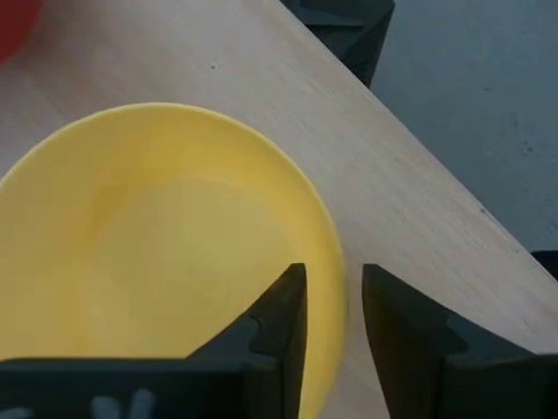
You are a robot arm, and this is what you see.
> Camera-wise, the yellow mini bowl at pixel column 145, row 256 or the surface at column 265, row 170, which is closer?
Looks like the surface at column 265, row 170.
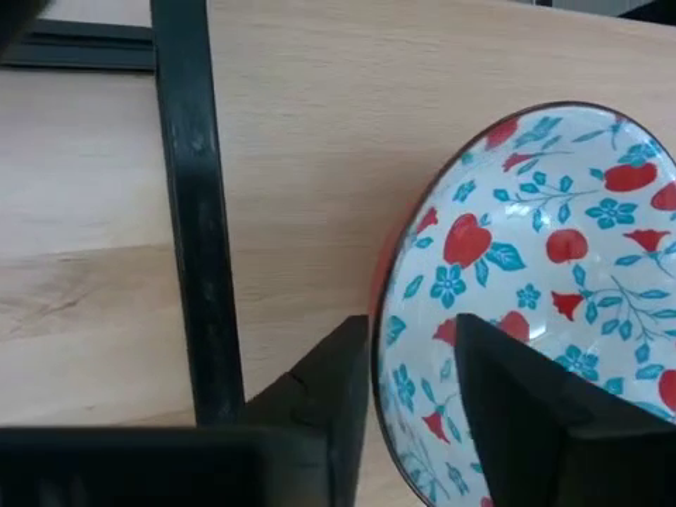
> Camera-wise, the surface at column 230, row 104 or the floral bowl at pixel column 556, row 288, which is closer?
Looks like the surface at column 230, row 104.
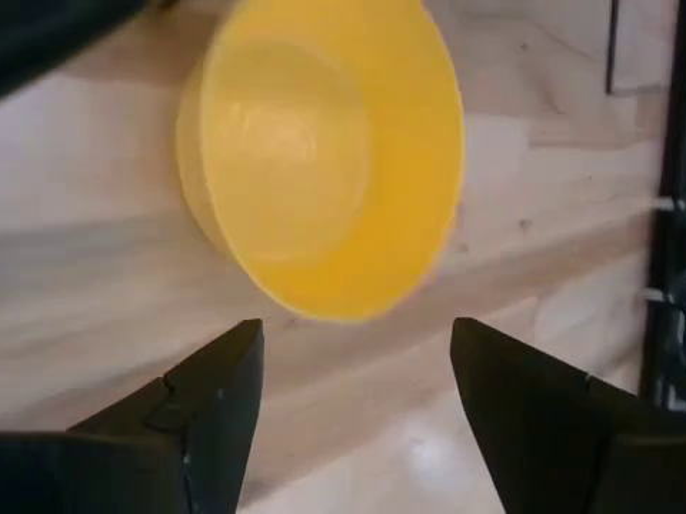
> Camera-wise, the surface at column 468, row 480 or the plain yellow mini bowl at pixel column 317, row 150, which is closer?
Looks like the plain yellow mini bowl at pixel column 317, row 150.
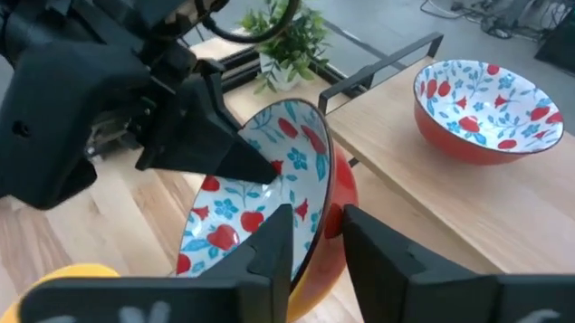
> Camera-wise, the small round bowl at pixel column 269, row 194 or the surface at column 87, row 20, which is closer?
Looks like the surface at column 87, row 20.
